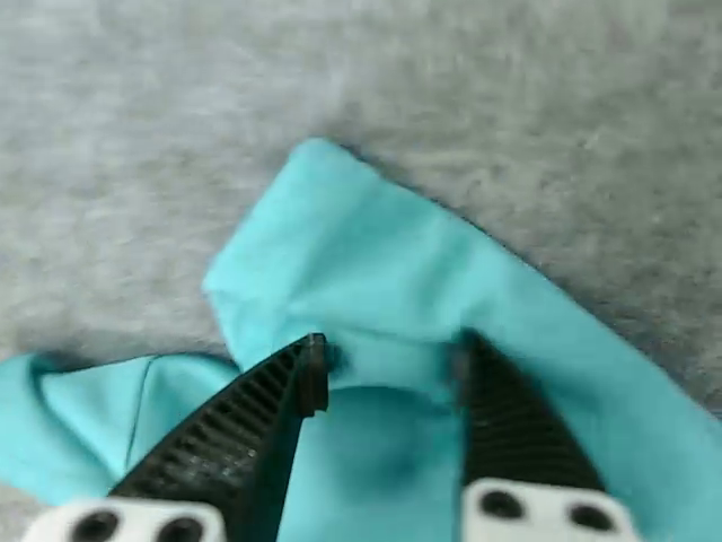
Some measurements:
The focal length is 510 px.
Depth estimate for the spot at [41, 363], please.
roughly 15.9 centimeters
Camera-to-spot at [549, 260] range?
roughly 14.1 centimeters
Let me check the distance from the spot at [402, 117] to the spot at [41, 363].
roughly 13.1 centimeters
